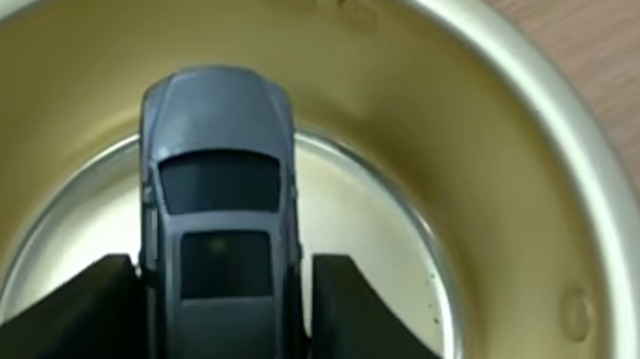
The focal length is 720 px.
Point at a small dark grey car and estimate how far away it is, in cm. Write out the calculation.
Position in the image: (222, 276)
Endpoints: (141, 273), (300, 273)
Apparent span = 300 - 141 = 159 px
True span ≈ 2.5 cm
Distance = focal length × true span / apparent span = 720 × 2.5 / 159 = 11.3 cm
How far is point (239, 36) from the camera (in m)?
0.182
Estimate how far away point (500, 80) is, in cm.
15.1
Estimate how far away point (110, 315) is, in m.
0.100
